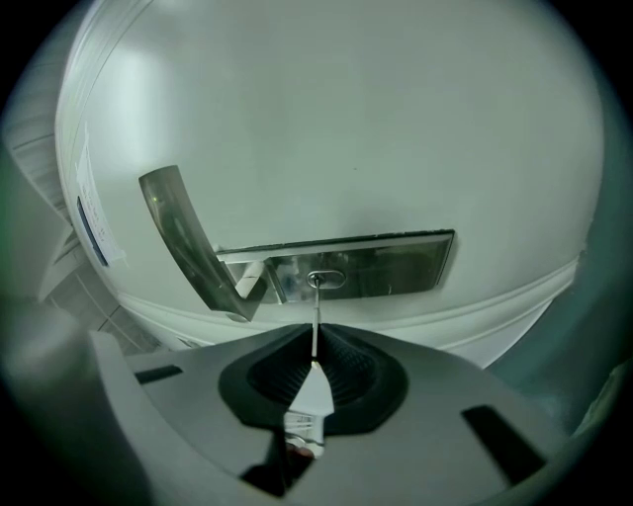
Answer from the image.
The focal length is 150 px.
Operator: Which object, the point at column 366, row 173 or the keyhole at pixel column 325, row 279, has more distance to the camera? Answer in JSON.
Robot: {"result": "keyhole at pixel column 325, row 279"}
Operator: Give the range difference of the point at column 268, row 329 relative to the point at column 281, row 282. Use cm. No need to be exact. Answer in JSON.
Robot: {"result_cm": 7}
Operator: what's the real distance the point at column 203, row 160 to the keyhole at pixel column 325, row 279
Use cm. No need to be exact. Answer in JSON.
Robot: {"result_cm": 16}
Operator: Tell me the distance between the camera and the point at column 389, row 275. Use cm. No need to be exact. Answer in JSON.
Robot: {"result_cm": 13}
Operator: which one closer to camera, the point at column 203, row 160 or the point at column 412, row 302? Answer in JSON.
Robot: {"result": "point at column 203, row 160"}
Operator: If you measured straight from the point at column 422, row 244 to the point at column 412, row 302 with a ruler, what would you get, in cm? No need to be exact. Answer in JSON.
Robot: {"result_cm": 9}
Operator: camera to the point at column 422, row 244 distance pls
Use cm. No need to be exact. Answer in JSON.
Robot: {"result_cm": 11}
